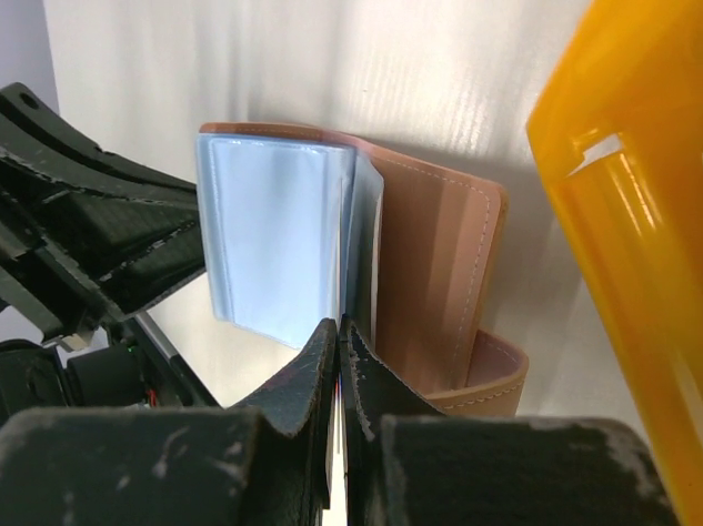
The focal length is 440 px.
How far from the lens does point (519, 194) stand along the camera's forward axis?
12.4cm

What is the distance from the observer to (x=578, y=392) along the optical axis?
123mm

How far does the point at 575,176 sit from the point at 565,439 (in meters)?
0.060

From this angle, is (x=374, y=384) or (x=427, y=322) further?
(x=427, y=322)

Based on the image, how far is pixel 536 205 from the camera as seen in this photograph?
0.397 feet

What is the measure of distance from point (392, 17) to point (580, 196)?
0.322ft

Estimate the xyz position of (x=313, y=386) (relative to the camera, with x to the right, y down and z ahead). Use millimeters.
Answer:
(-8, 25, 87)

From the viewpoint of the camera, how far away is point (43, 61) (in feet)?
1.679

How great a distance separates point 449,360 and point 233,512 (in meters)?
0.120

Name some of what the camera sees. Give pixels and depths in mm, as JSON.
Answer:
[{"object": "bright yellow plastic tray", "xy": [629, 220], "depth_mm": 72}]

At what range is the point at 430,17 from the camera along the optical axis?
0.439 feet

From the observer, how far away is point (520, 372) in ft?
0.404

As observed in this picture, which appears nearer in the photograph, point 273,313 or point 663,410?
point 663,410

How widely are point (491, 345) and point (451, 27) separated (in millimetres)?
97

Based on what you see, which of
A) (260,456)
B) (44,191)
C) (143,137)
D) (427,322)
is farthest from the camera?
(143,137)

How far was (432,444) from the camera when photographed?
0.105 feet

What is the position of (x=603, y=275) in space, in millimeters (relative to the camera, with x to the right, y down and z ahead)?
(47, 2, 80)

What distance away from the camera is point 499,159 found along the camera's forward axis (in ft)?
0.415
